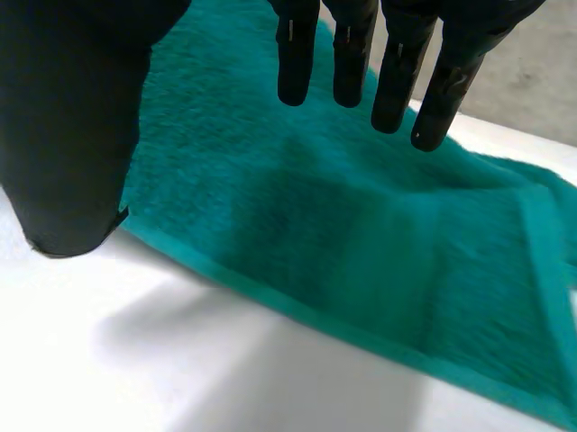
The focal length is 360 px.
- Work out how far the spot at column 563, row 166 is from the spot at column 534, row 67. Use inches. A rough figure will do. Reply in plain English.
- distance from the spot at column 563, row 166 to the spot at column 534, row 67 is roughly 8 inches
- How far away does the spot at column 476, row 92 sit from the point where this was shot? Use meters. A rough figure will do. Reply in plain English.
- In camera coordinates, the spot at column 476, row 92 has a depth of 0.59 meters.
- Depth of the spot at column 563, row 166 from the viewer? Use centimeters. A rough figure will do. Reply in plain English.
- The spot at column 563, row 166 is at a depth of 42 centimeters.
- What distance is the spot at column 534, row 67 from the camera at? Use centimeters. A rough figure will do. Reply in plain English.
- From the viewpoint of this photo, the spot at column 534, row 67 is 54 centimeters away.
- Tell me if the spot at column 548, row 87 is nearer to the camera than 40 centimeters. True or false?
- False.
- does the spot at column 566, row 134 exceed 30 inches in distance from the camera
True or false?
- False.
